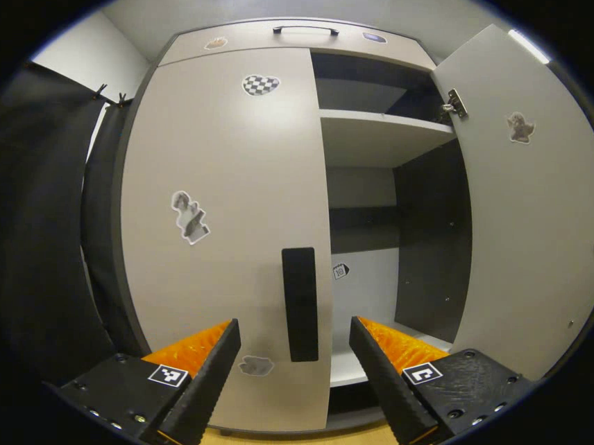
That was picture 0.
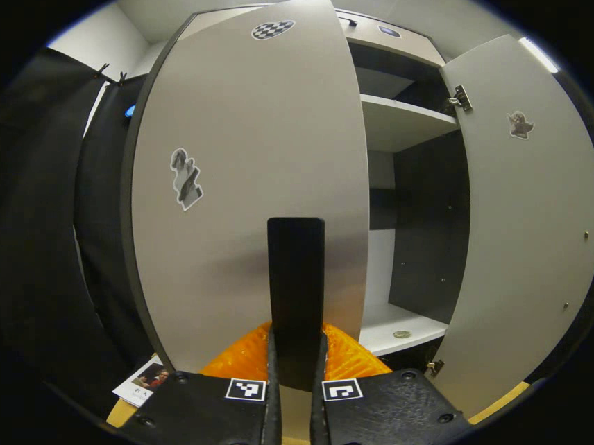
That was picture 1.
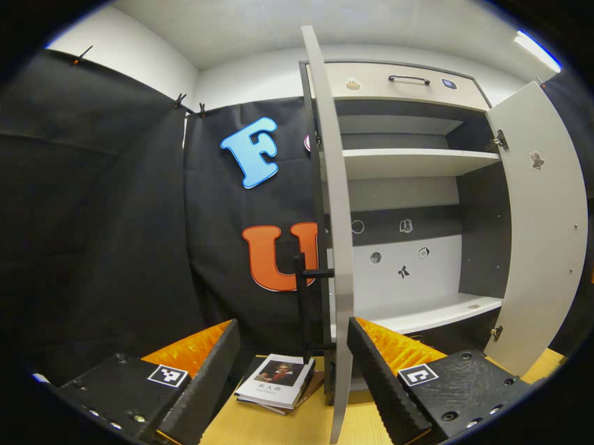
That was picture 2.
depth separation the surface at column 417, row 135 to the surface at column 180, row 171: 285 mm
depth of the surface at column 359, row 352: 106 mm
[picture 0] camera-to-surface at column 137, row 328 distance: 193 mm
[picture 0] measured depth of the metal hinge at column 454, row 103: 238 mm
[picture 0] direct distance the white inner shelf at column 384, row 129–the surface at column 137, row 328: 458 mm
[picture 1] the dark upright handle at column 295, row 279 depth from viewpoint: 112 mm
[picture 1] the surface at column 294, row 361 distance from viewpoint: 112 mm
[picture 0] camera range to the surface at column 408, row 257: 456 mm
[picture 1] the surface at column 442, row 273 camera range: 338 mm
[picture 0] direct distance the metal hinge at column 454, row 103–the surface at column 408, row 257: 377 mm
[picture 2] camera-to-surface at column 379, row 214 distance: 592 mm
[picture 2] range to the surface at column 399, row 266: 579 mm
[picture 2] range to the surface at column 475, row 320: 383 mm
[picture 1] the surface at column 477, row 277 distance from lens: 248 mm
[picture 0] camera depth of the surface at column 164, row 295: 200 mm
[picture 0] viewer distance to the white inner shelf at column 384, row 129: 285 mm
